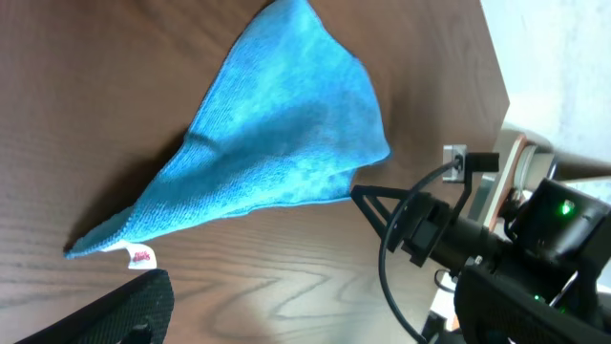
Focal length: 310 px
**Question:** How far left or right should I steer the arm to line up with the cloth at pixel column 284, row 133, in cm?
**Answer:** Left 1.9 cm.

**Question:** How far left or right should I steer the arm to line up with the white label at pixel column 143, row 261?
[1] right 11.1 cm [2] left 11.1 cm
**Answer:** [2]

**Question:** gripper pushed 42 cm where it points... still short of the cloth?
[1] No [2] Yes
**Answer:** [1]

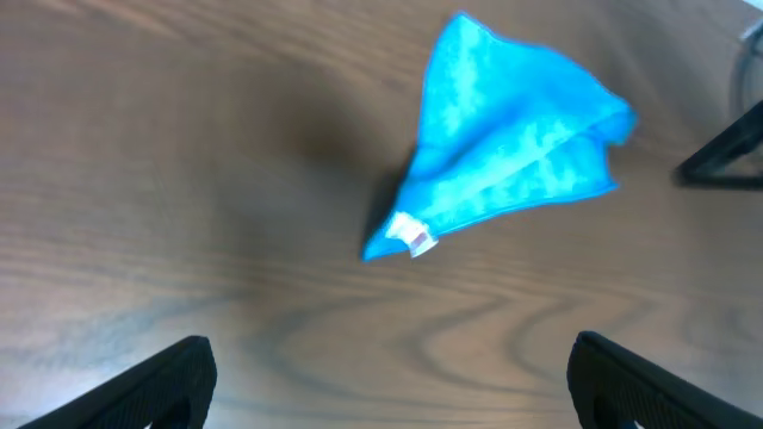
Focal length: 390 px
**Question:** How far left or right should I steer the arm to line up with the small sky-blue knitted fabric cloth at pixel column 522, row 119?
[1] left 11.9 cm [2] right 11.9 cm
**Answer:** [2]

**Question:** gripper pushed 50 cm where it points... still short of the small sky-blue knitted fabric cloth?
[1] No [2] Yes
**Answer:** [1]

